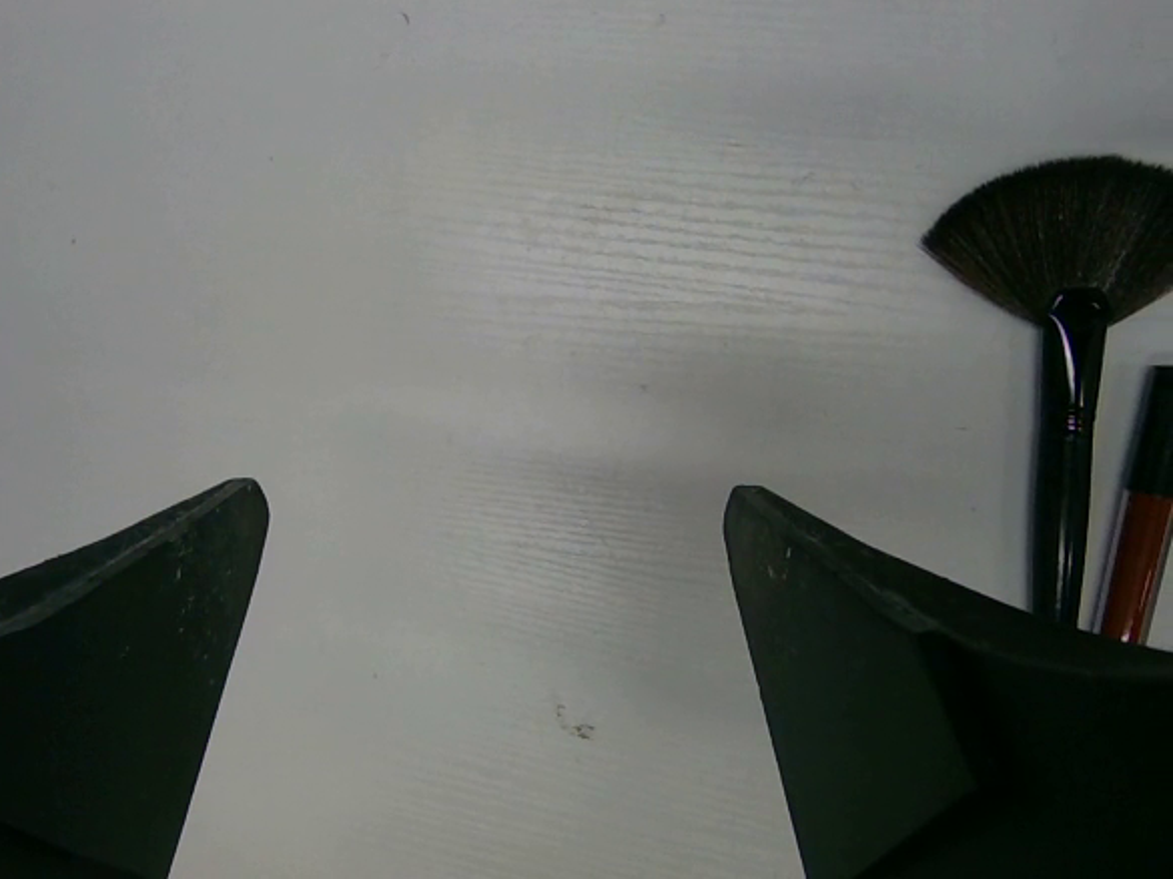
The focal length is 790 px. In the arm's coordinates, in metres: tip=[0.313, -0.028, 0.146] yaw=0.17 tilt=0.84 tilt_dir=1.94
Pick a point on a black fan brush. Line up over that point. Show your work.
Black fan brush: at (1063, 241)
Spot straight below the gripper: (591, 435)
Offset right in the picture ~ 0.142 m
Offset up in the picture ~ 0.062 m
Picture right, in the arm's axes = (cos(yaw), sin(yaw)) = (cos(0.17), sin(0.17)) = (0.986, 0.169)
Picture up, in the arm's axes = (-sin(yaw), cos(yaw)) = (-0.169, 0.986)
Move = offset right * picture right + offset up * picture up = 0.142 * (0.986, 0.169) + 0.062 * (-0.169, 0.986) = (0.130, 0.085) m
Target = tip + move = (0.313, -0.028) + (0.130, 0.085) = (0.443, 0.057) m
Distance to move = sqrt(0.130**2 + 0.085**2) = 0.155 m
Lined up before the move (within 0.02 m)? 0.155 >= 0.02, so no
